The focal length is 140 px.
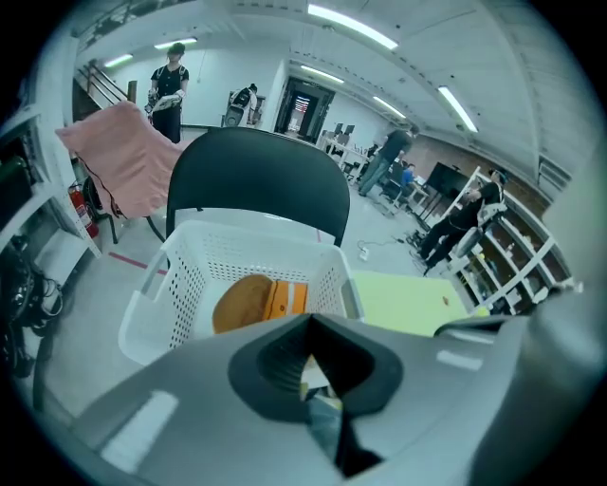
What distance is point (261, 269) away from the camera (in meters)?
0.35

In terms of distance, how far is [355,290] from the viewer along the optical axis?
0.822ft

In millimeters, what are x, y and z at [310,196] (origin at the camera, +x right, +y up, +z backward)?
(5, 109, -324)

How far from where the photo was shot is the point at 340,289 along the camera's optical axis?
0.29 m

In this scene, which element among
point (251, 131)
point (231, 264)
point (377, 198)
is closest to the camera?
point (251, 131)

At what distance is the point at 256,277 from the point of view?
35.6 cm

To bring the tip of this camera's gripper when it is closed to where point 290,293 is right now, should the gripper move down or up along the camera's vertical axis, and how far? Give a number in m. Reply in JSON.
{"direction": "down", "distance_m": 0.061}

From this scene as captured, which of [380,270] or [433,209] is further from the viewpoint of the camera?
[433,209]

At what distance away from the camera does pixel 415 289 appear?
1.997 ft

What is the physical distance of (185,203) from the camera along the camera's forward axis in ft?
0.83

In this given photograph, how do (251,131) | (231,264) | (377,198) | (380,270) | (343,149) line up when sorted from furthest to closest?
(377,198) > (343,149) > (380,270) > (231,264) > (251,131)

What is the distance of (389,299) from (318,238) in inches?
35.88

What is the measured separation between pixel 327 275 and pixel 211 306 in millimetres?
313

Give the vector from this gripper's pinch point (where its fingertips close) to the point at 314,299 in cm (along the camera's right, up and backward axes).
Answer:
(0.8, -10.2, -26.5)

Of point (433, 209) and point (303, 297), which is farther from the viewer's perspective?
point (433, 209)

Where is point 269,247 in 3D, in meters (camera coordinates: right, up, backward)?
(-0.084, -0.010, -0.302)

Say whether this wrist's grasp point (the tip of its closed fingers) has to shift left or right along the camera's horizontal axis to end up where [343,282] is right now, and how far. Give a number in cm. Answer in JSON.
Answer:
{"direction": "right", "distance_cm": 6.3}

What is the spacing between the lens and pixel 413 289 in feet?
1.99

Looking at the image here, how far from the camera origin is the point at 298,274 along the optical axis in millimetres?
373

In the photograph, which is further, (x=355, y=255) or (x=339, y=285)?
(x=355, y=255)

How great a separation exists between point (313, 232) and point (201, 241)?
117.9 centimetres

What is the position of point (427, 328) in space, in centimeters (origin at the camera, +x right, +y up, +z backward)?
(51.5, -37.5, -45.6)

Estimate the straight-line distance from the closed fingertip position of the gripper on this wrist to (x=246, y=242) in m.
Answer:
0.23

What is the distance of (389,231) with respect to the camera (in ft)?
6.84

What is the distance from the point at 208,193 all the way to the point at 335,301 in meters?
0.36

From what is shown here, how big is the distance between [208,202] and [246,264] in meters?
0.17

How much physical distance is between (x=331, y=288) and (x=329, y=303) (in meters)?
0.04
